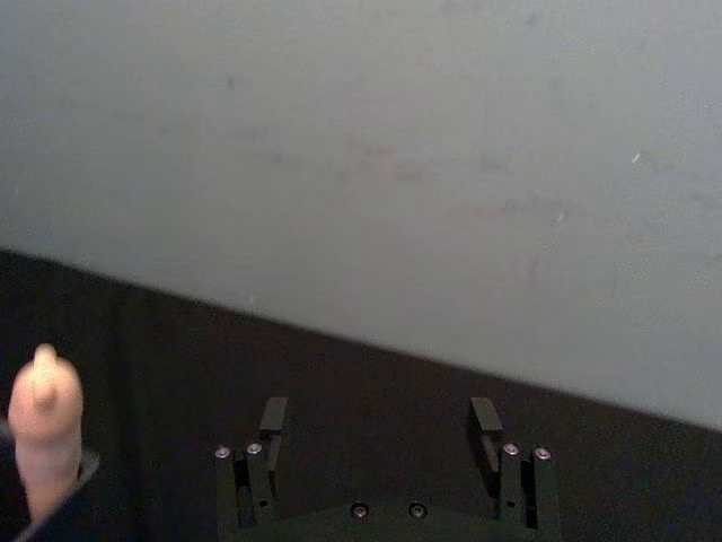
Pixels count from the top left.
distant one of the grey wall located at (372,148), the surface at (299,490) - the grey wall located at (372,148)
camera range to the surface at (509,245) - 36 cm
depth separation the surface at (689,124) to the surface at (571,366) - 10 cm
camera-to-surface at (439,369) distance - 40 cm
distance camera to the surface at (474,386) - 38 cm
